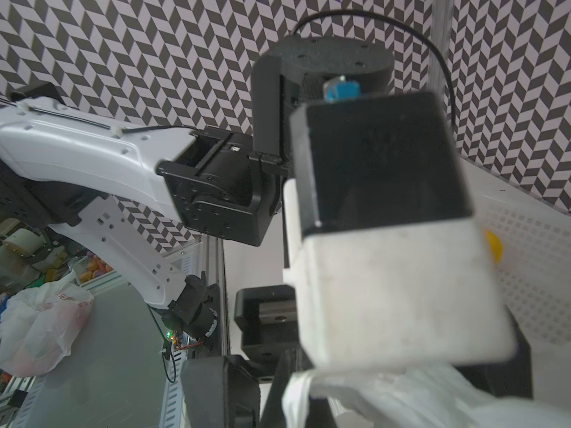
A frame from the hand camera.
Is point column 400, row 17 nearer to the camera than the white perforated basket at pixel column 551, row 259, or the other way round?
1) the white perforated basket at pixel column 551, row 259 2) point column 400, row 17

1)

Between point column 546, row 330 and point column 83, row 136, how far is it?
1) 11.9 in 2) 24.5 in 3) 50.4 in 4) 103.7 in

2)

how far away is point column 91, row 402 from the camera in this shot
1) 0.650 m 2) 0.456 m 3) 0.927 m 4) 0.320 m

2)

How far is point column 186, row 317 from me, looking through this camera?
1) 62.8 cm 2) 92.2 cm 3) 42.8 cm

3)

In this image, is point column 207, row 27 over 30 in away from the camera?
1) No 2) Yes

1)

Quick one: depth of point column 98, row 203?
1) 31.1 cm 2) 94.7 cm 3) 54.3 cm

1)

